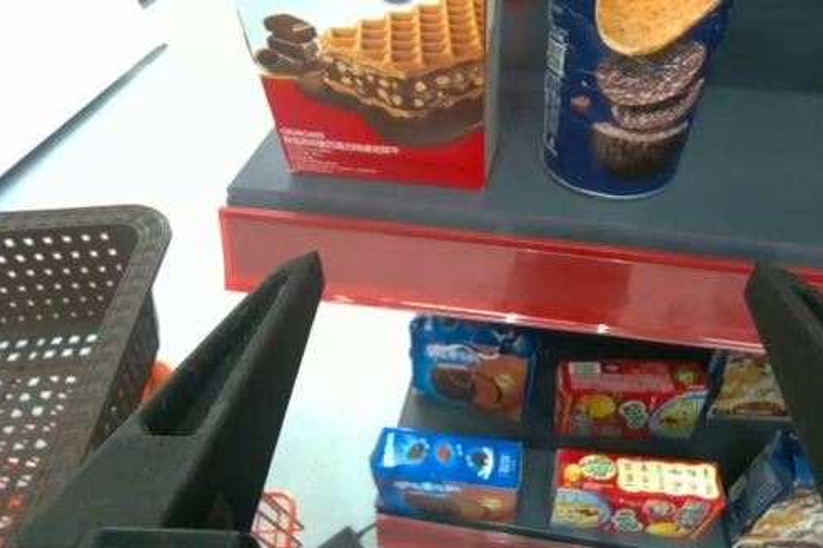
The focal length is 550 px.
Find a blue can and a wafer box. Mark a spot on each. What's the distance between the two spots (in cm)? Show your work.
Blue can: at (626, 64), depth ≈ 19.9 cm
Wafer box: at (378, 69), depth ≈ 20.8 cm
Offset across the image ≈ 9.3 cm
Depth offset = 20.8 - 19.9 = 0.9 cm
Straight-line distance = √(offset across the image² + depth offset²) = √(9.3² + 0.9²) = 9.3 cm
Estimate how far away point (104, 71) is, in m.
1.860
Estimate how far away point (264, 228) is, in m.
0.245
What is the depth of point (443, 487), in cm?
47.7
